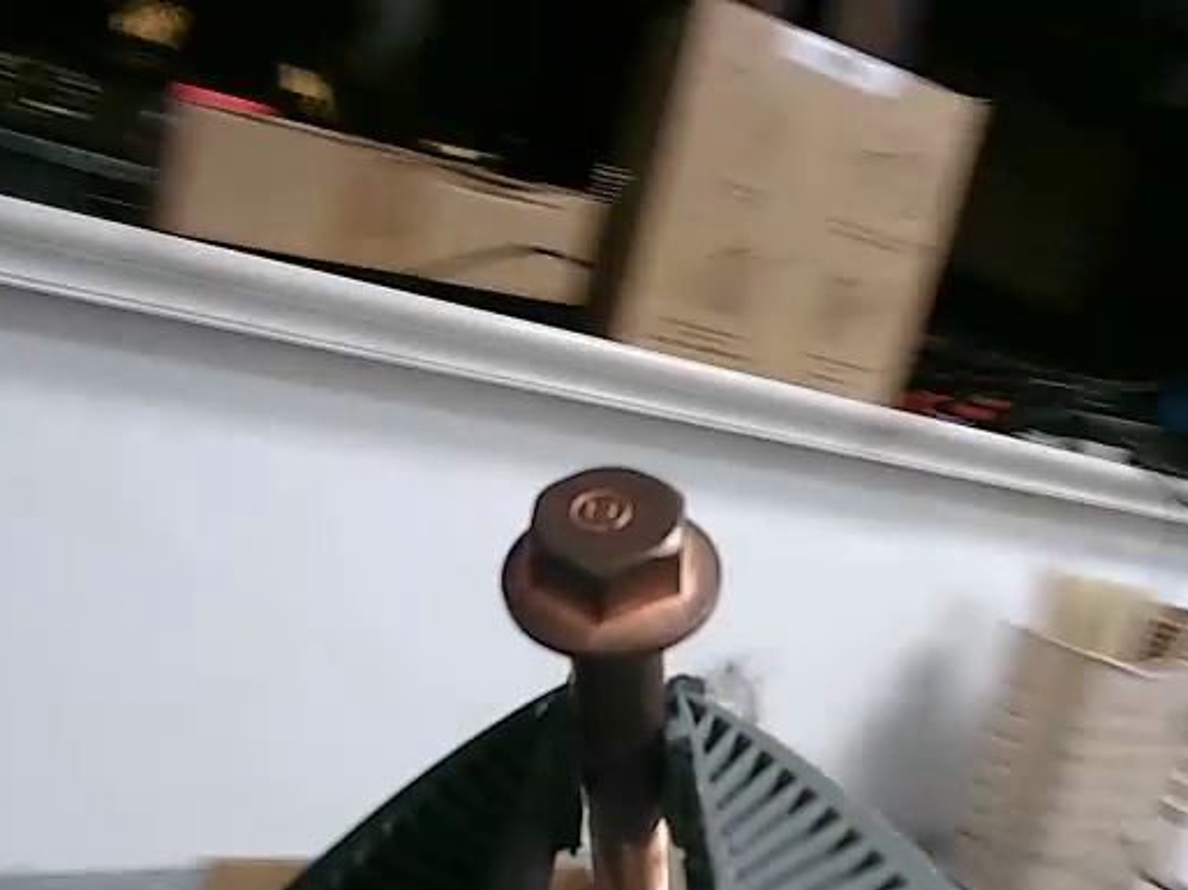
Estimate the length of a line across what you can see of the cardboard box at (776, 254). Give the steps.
Actual size ≈ 17.9 cm
Endpoints: (739, 368), (845, 50)
Apparent size = √((845 - 739)² + (368 - 50)²) = 335 px
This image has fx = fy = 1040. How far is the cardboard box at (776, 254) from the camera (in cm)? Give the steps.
Depth = focal length · actual size / apparent size = 1040 · 17.9 / 335 = 55.6 cm
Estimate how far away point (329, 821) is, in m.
0.499
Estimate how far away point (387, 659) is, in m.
0.493
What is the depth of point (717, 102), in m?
0.534
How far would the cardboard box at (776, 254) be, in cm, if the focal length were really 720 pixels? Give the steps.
Depth = focal length · actual size / apparent size = 720 · 17.9 / 335 = 38.5 cm
